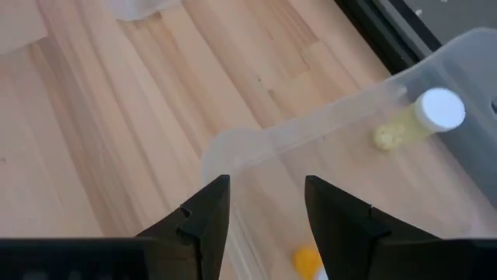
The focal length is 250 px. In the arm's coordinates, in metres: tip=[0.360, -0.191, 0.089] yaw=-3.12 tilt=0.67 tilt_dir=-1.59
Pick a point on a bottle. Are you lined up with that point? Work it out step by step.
Bottle: pixel (423, 116)
Spot straight below the gripper: (257, 201)
Offset right in the image ≈ 0.098 m
Offset up in the image ≈ 0.045 m
Image right, in the arm's axes = (cos(yaw), sin(yaw)) = (cos(-3.12), sin(-3.12)) = (-1.000, -0.022)
Image up, in the arm's axes = (-sin(yaw), cos(yaw)) = (0.022, -1.000)
Move = offset right × image right + offset up × image up = 0.098 × (-1.000, -0.022) + 0.045 × (0.022, -1.000) = (-0.097, -0.047) m
Goal = tip + move = (0.360, -0.191) + (-0.097, -0.047) = (0.263, -0.238) m
Distance to move = √((-0.097)² + (-0.047)²) = 0.108 m
Lined up (within 0.02 m)? 0.108 ≥ 0.02, so no
